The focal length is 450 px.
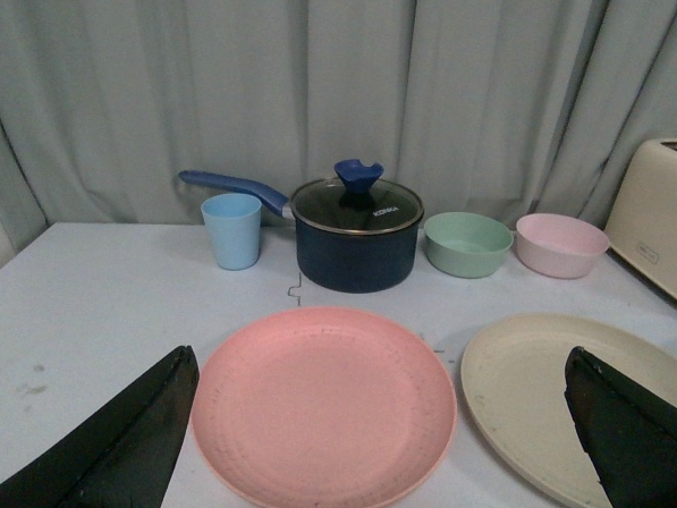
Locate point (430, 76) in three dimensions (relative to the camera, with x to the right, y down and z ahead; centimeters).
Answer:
(11.2, -21.8, 55.5)

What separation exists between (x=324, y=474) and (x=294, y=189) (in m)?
0.396

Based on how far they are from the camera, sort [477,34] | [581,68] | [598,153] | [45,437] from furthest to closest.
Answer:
1. [598,153]
2. [581,68]
3. [477,34]
4. [45,437]

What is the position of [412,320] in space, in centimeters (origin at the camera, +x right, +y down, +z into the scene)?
(8.6, 7.7, 52.9)

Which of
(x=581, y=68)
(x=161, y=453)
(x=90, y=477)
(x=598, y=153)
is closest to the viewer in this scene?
(x=90, y=477)

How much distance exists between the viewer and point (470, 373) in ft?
1.383

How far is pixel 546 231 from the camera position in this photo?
0.679 metres

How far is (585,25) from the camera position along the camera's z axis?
21.42 inches

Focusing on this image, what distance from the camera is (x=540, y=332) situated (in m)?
0.487

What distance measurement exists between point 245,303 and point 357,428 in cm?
22.2

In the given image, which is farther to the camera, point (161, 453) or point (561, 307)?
point (561, 307)

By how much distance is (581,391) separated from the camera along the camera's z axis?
94 mm

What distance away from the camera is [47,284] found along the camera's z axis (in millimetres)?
562

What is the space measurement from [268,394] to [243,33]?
409 mm

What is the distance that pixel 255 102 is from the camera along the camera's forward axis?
577 millimetres

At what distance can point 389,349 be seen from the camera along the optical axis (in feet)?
1.552

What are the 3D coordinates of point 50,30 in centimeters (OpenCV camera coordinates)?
(-34.3, -26.7, 52.8)

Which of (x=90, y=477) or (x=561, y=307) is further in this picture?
(x=561, y=307)

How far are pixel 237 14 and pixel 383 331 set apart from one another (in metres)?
0.397

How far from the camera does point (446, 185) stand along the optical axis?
25.23 inches

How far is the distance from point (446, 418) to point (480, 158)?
0.381 metres

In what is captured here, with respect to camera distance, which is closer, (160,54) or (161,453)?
(161,453)

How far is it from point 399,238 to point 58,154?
47.6 cm
